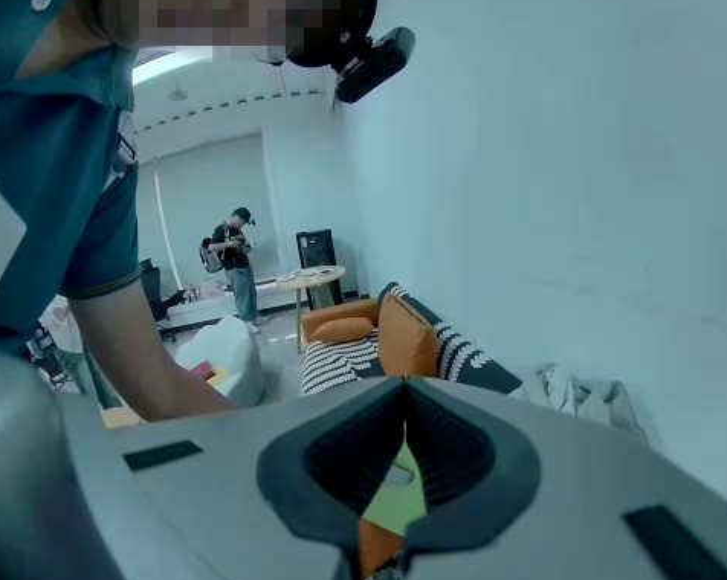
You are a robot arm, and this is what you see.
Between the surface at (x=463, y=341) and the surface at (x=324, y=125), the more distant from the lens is the surface at (x=324, y=125).
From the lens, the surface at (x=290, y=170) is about nine feet away.
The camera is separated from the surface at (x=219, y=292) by ten feet.
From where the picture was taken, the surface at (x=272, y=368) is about seven feet away.
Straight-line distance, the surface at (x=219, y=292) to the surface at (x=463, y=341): eleven feet.
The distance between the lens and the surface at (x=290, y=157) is nine feet.
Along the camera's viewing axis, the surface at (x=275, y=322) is ten feet out.
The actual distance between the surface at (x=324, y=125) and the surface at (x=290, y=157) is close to two feet.
